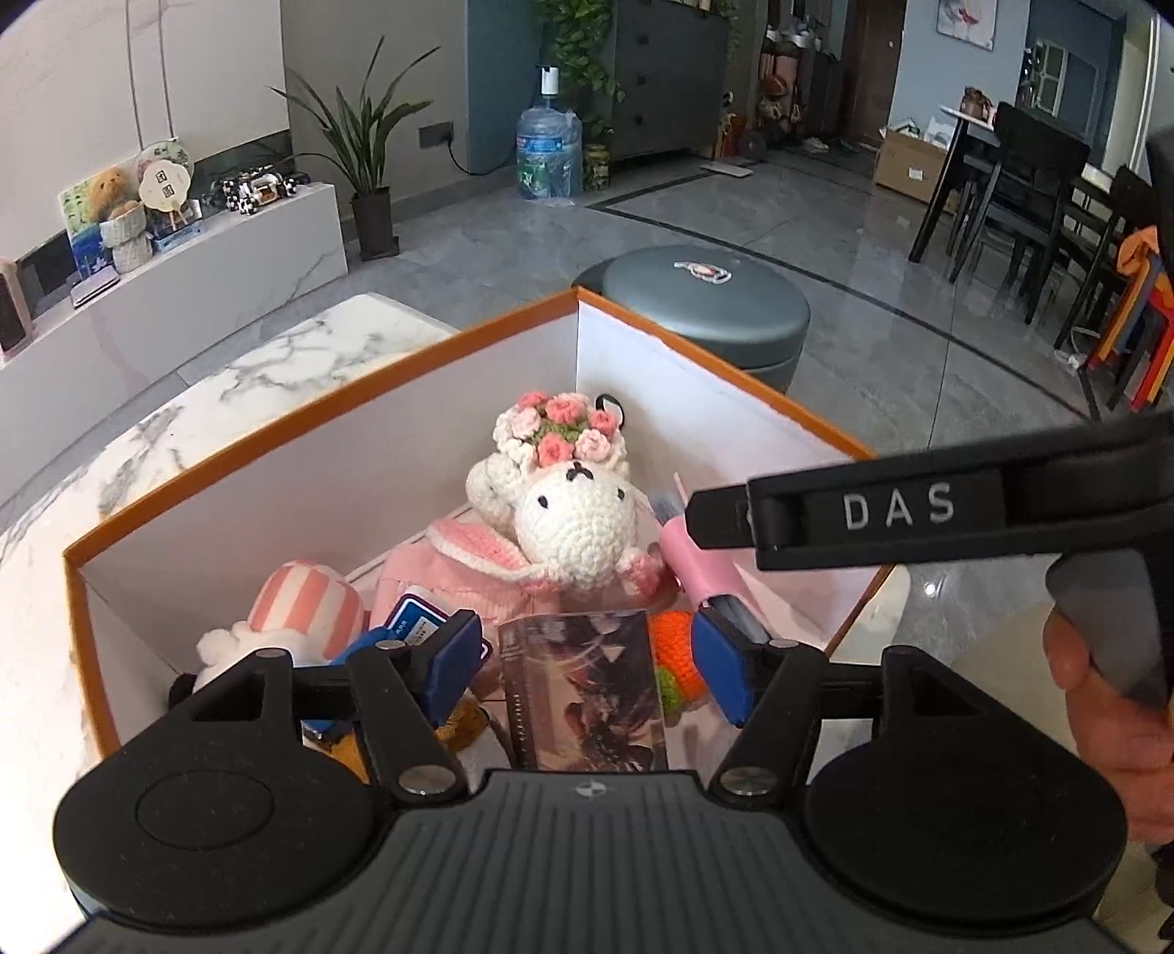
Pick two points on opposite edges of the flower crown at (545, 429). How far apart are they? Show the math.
Physical size ≈ 6.2 cm
Edges: (494, 429), (618, 429)
Apparent size = 618 - 494 = 124 px
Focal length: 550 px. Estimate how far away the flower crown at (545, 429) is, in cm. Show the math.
Distance from the camera = focal length * physical size / apparent size = 550 * 6.2 / 124 = 27.5 cm
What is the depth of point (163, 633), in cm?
19.7
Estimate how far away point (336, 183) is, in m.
1.471
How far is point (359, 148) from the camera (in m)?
1.332
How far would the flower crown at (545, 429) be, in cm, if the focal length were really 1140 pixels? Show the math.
Distance from the camera = focal length * physical size / apparent size = 1140 * 6.2 / 124 = 57.0 cm
